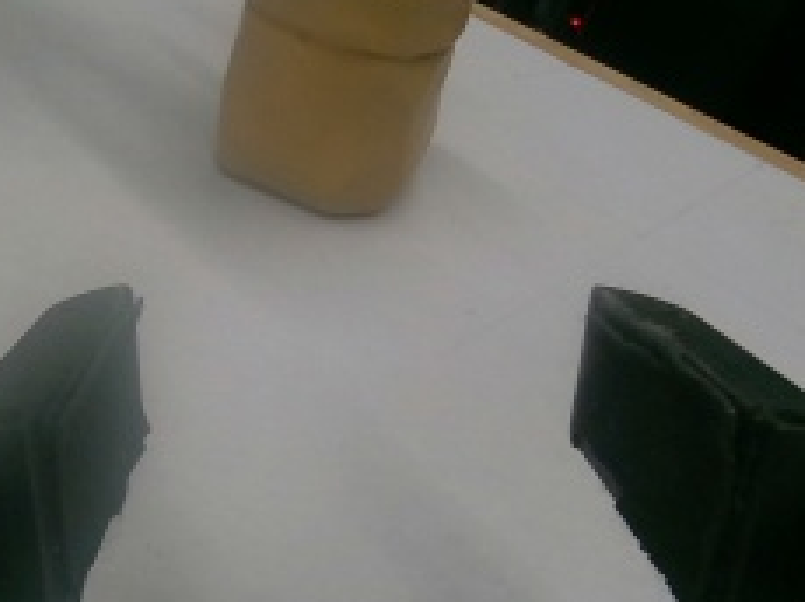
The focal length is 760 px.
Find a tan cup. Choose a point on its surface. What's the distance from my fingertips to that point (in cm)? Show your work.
Where the fingertips would meet: pixel (360, 362), depth ≈ 11.2 cm
Tan cup: pixel (348, 29), depth ≈ 21.2 cm
Forward = object depth - fingertip depth = 21.2 - 11.2 = 10.0 cm
Right of the fingertips ≈ 0.5 cm
Down from the fingertips ≈ -8.7 cm
Total distance = √(forward² + right² + down²) = √(10.0² + 0.5² + (-8.7)²) = 13.3 cm
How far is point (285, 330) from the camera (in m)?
0.207
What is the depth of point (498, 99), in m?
0.374
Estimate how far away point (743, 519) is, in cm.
7.1
